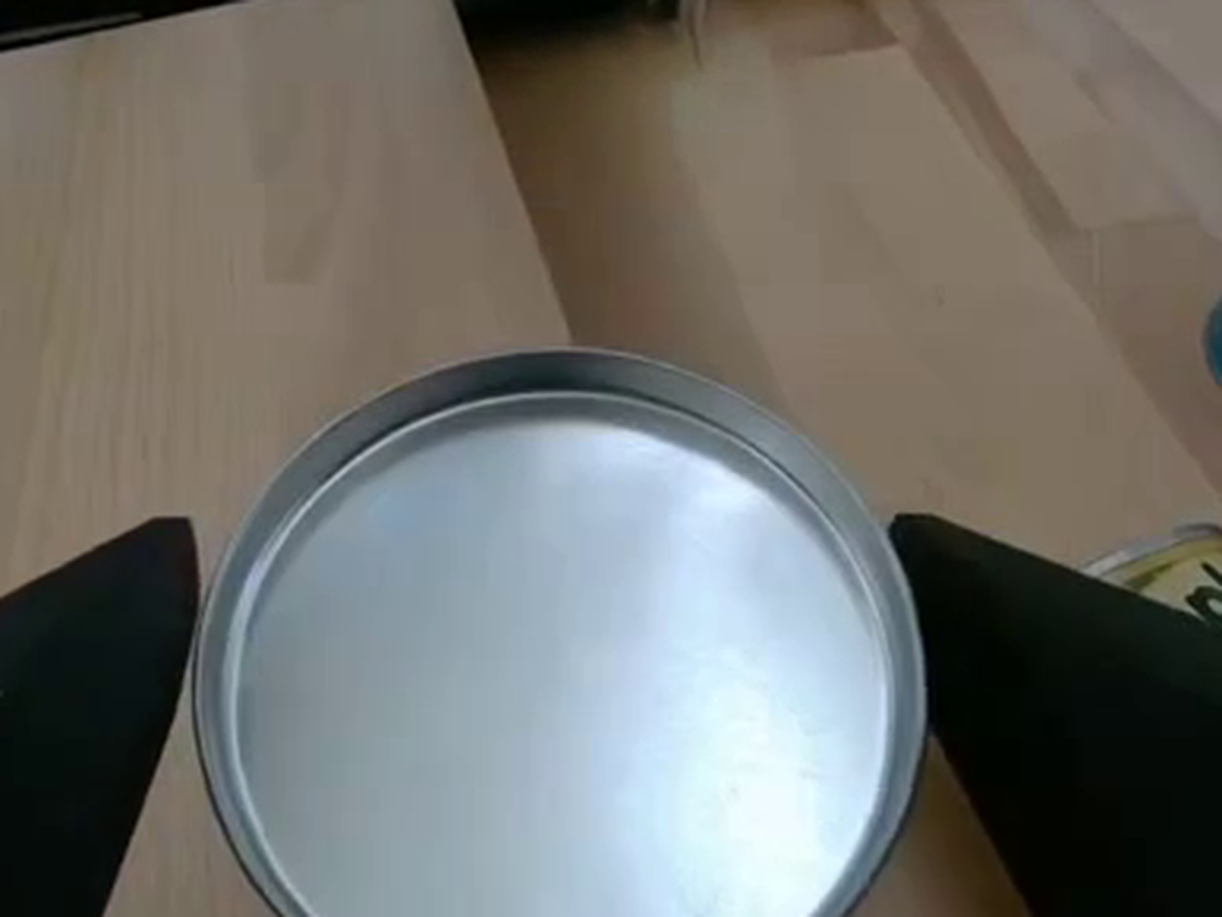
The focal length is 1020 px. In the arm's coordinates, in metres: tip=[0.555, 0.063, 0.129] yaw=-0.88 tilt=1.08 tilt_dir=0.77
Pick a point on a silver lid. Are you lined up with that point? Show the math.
Silver lid: pixel (562, 653)
Spot straight below the gripper: (566, 564)
Error right in the picture ≈ -0.001 m
Error up in the picture ≈ -0.016 m
Picture right, in the arm's axes = (cos(yaw), sin(yaw)) = (cos(-0.88), sin(-0.88)) = (0.637, -0.771)
Picture up, in the arm's axes = (-sin(yaw), cos(yaw)) = (0.771, 0.637)
Move = error right × picture right + error up × picture up = -0.001 × (0.637, -0.771) + (-0.016) × (0.771, 0.637) = (-0.013, -0.009) m
Target = tip + move = (0.555, 0.063) + (-0.013, -0.009) = (0.542, 0.054) m
Distance to move = √((-0.013)² + (-0.009)²) = 0.016 m
Lined up (within 0.02 m)? 0.016 < 0.02, so yes
